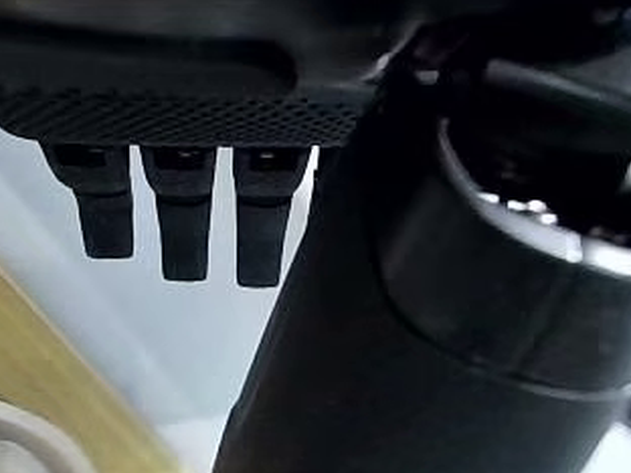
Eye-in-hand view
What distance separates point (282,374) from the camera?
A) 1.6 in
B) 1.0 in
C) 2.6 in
C
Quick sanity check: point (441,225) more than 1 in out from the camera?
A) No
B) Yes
B
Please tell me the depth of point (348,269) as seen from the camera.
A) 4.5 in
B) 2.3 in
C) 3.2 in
B
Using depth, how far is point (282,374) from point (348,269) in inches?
0.6 in
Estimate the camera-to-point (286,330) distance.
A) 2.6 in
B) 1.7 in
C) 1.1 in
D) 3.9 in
A
